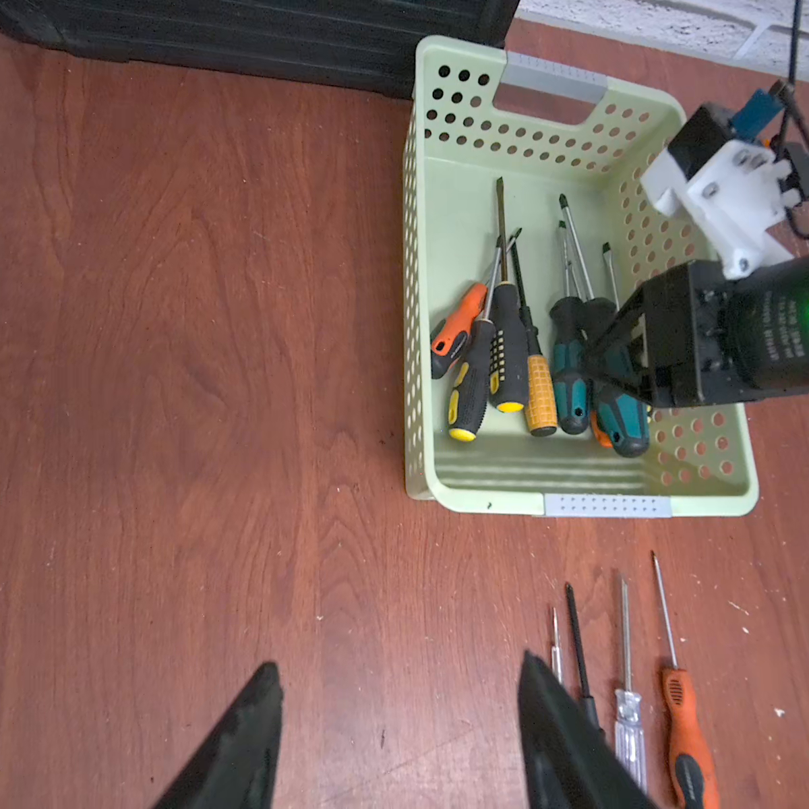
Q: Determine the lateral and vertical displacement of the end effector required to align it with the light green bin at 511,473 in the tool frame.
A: In the tool frame, pointing the fingers straight at the light green bin at 511,473 calls for a shift of 7.6 cm to the right and 10.0 cm down.
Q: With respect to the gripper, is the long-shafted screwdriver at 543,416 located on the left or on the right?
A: Right for the long-shafted screwdriver at 543,416.
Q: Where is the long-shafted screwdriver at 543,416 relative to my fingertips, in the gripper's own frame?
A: You'd move 9.9 cm to the right, 6.5 cm down and 22.9 cm forward.
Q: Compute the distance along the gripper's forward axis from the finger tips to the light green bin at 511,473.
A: Still 21.3 cm.
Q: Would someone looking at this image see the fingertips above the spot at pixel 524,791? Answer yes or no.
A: Yes.
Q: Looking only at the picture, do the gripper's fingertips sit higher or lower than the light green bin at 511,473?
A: The gripper's fingertips are lower in the picture.
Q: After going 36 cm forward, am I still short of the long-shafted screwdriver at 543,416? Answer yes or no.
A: no
